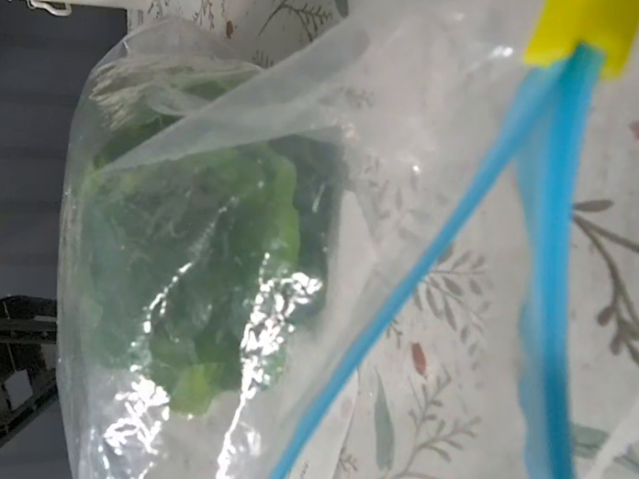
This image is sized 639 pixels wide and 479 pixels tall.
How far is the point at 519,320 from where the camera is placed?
0.158m

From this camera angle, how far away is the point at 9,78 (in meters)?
0.638

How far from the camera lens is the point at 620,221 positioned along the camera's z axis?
13.5cm

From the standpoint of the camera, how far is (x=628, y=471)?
134mm

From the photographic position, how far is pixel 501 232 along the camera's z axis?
0.537 feet

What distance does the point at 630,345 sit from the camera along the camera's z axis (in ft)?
0.438

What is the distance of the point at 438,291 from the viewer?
18.6 centimetres
